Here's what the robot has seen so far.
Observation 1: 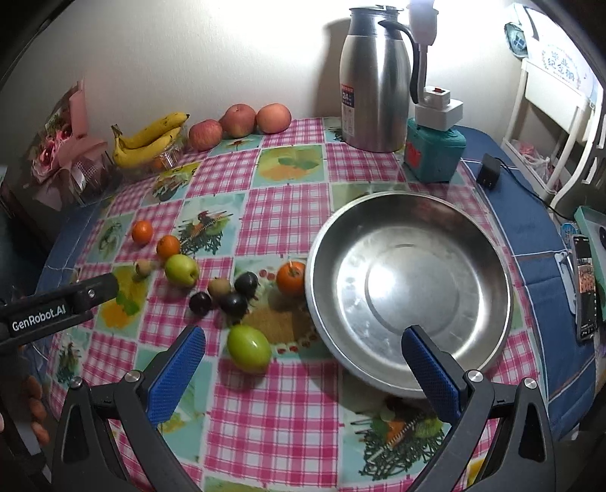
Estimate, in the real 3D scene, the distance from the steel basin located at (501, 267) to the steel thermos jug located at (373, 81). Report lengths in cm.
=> 31.7 centimeters
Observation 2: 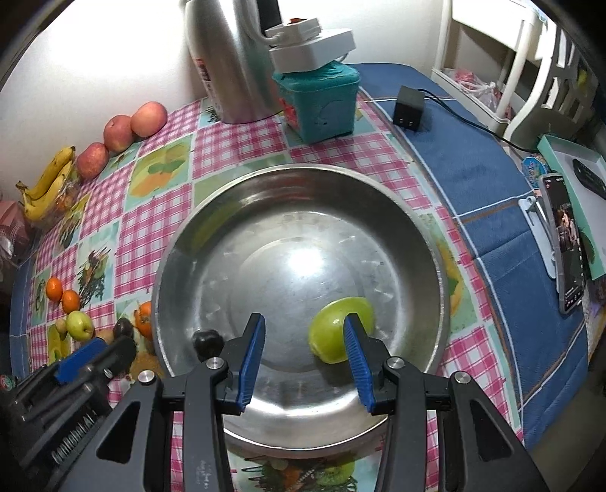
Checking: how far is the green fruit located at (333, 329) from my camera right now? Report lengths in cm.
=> 14.2 centimeters
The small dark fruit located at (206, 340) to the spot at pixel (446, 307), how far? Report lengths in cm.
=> 18.0 centimeters
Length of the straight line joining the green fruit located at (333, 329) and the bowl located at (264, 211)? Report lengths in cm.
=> 13.0 centimeters
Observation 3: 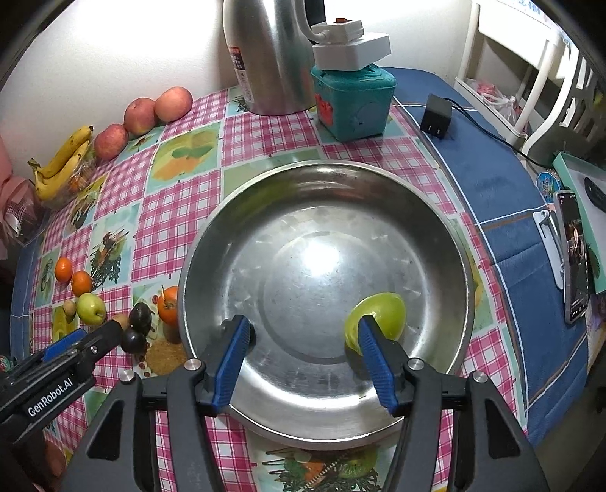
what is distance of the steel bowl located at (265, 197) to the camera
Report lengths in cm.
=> 21.0 centimeters
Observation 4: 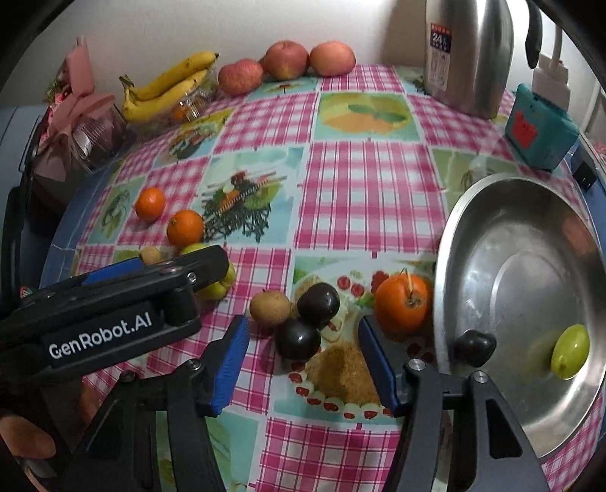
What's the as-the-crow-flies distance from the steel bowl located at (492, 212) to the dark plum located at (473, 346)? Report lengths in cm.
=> 11.1 centimeters
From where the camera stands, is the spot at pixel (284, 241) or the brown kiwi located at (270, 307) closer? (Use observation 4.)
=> the brown kiwi located at (270, 307)
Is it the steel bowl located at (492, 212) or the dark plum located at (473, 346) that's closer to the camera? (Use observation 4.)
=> the dark plum
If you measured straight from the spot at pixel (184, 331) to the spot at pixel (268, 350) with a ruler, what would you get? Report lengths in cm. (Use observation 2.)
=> 7.5 centimeters
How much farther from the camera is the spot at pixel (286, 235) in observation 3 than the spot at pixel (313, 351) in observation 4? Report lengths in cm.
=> 8.1 centimeters
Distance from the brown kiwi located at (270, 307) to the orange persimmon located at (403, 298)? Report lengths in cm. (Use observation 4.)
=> 7.9 centimeters
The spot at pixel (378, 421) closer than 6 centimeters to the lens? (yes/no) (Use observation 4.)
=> no
